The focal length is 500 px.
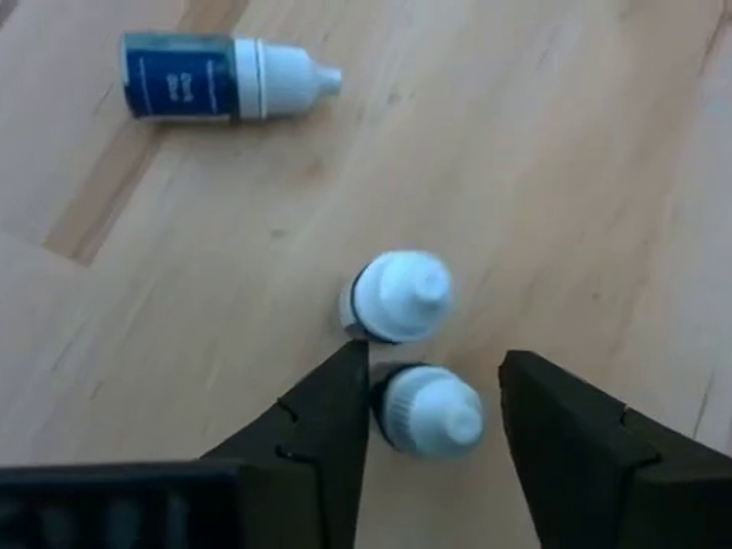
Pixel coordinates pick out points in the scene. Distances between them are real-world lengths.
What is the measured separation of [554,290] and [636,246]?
1.25 inches

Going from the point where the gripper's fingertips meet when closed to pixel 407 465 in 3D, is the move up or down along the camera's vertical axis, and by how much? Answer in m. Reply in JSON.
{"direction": "down", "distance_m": 0.028}

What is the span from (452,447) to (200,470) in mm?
55

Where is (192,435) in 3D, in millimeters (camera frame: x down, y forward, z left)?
(37, 114, 39)

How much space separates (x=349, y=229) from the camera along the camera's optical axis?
12.8cm

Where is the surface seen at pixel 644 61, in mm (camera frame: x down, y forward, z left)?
(-69, 153, -90)

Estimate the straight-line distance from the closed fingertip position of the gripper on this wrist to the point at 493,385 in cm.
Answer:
2.8

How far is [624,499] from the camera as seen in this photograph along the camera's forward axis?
59 millimetres

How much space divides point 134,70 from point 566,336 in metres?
0.124

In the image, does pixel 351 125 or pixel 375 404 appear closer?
pixel 375 404

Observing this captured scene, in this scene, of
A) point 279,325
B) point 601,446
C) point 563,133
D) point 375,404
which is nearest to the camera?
point 601,446

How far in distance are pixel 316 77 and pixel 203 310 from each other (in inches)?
2.42

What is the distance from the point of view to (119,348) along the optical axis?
0.375 feet

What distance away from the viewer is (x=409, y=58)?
0.138 m

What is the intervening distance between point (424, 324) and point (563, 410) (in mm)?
29

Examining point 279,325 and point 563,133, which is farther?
point 563,133

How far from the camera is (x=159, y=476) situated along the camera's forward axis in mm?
36

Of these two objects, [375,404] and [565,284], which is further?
[565,284]

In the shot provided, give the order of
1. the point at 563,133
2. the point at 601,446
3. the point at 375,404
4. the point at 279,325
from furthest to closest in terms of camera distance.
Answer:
the point at 563,133
the point at 279,325
the point at 375,404
the point at 601,446

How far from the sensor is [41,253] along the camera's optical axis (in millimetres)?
115

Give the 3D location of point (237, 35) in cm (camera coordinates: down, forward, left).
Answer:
(-6.2, 13.0, 3.3)

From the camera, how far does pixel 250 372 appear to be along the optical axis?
0.119 meters

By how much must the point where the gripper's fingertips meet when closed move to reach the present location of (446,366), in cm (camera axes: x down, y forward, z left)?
(0.4, 1.9, -0.4)

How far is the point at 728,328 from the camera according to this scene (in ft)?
0.474

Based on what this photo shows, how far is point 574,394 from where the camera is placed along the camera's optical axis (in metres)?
0.078

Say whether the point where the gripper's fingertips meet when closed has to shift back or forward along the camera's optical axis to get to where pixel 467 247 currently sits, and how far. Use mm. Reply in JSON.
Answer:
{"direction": "forward", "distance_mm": 25}

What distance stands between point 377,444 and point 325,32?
4.29 inches
